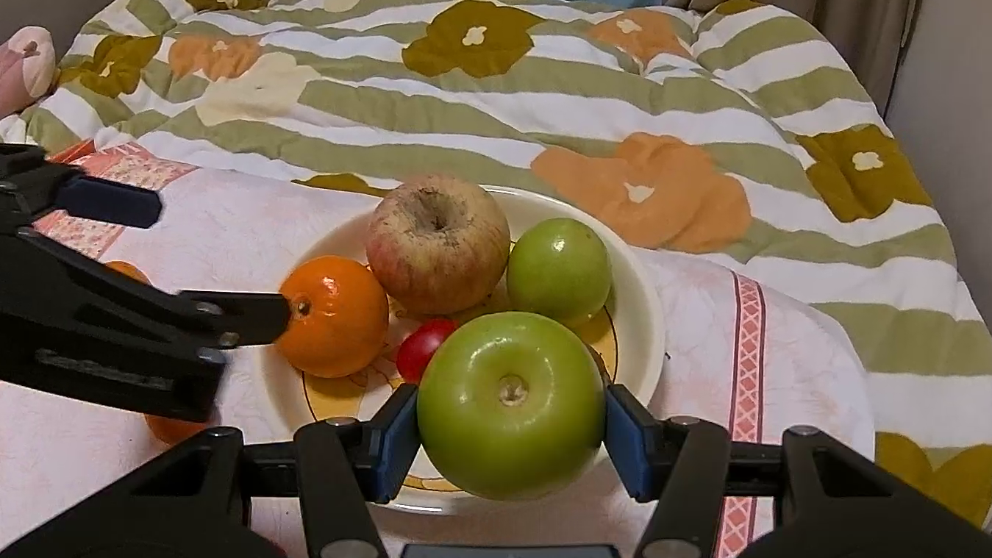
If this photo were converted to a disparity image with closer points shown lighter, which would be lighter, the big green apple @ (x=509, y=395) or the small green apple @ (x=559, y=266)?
The big green apple
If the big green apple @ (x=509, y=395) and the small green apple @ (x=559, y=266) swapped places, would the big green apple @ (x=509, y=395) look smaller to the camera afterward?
Yes
